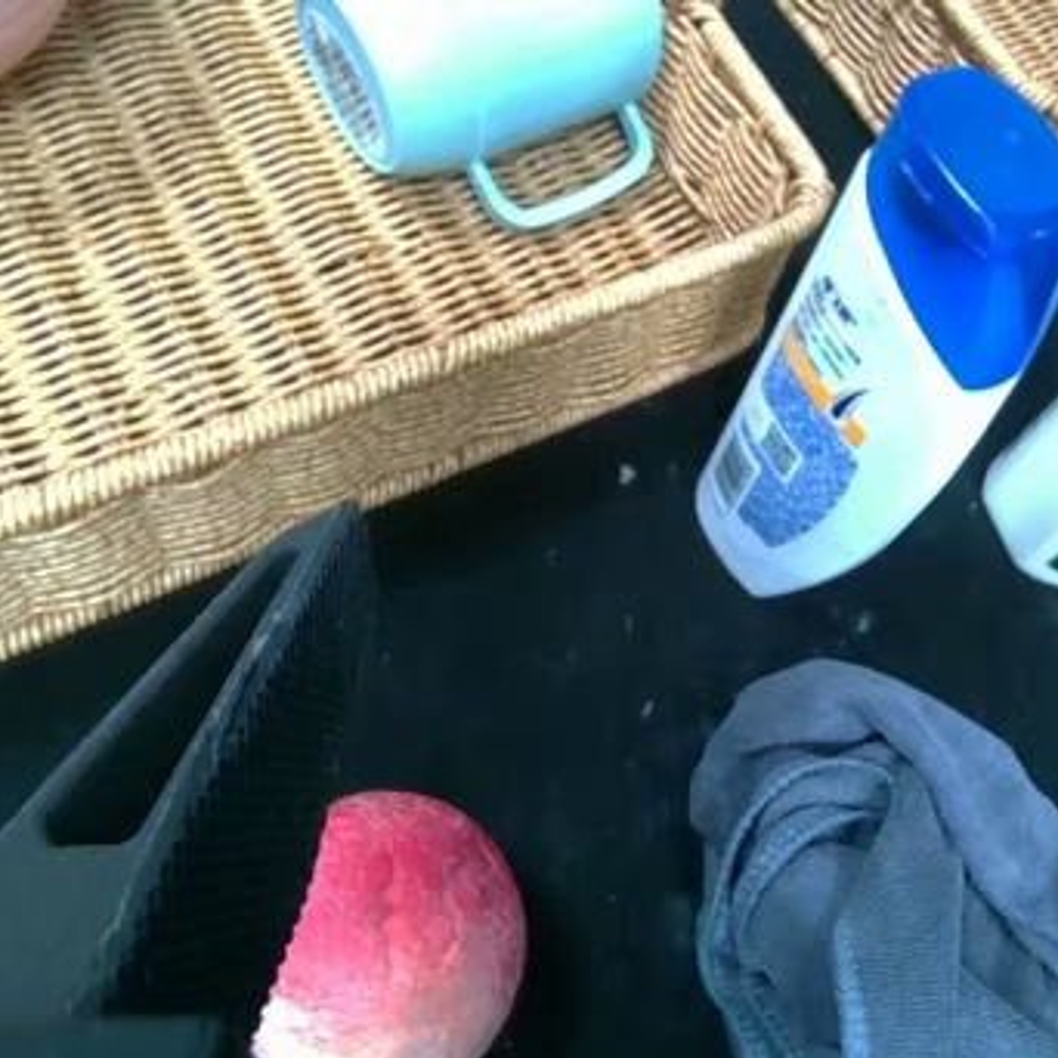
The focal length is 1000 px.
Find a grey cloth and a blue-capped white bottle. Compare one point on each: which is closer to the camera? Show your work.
Grey cloth: at (920, 923), depth ≈ 22.3 cm
Blue-capped white bottle: at (932, 279), depth ≈ 19.5 cm
Depths: 19.5 < 22.3
Answer: blue-capped white bottle
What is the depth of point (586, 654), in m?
0.301
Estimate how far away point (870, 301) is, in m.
0.208
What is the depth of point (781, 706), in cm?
26.7
